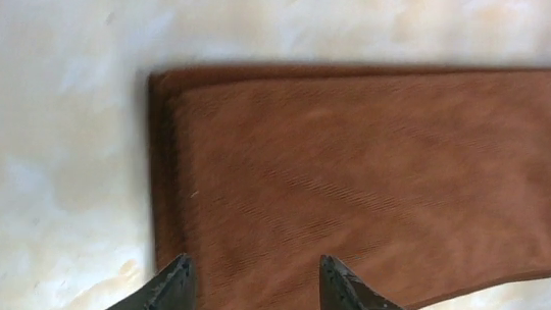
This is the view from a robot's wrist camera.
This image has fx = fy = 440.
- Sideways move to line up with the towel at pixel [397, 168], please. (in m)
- Right by 0.076 m
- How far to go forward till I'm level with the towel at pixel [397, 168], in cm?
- ~9.0 cm
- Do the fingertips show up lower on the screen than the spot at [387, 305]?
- No
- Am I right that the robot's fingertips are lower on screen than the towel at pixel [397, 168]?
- Yes
